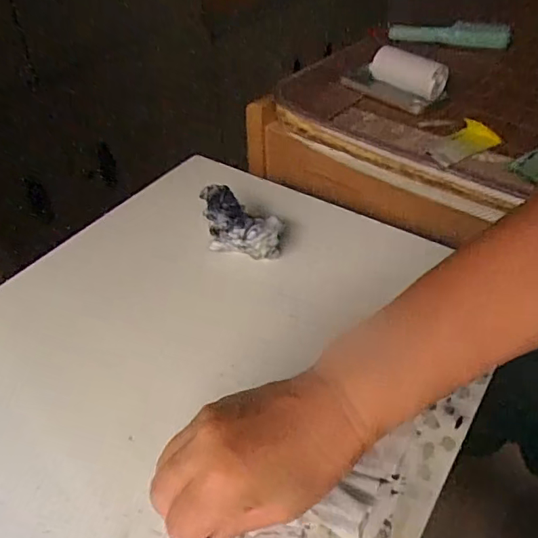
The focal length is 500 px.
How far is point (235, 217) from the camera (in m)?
0.44
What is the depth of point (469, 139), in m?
0.58
